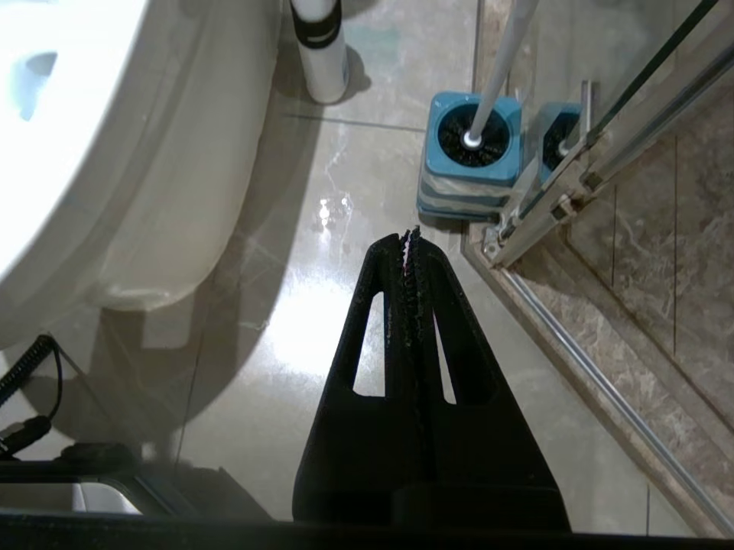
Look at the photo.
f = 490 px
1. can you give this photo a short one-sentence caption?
a black gripper points across a bathroom floor between a toilet and a blue brush holder.
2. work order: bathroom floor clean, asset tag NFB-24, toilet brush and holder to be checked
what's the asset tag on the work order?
it's NFB-24
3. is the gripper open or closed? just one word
closed
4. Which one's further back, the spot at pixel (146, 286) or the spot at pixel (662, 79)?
The spot at pixel (146, 286) is the more distant one.
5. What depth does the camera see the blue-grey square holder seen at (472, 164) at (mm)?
It's 527 millimetres away.
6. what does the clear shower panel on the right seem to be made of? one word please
glass
